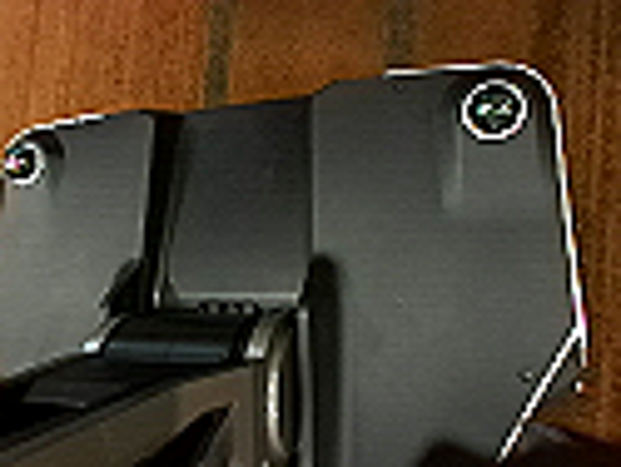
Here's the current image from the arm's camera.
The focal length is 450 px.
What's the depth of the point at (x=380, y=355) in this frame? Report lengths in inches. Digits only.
15.4
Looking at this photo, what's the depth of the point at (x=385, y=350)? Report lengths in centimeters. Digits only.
39.1
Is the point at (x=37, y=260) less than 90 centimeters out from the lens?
Yes.
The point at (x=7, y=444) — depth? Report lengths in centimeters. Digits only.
16.4
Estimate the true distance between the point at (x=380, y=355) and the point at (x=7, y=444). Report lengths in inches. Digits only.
11.2
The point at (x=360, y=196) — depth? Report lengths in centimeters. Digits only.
42.5
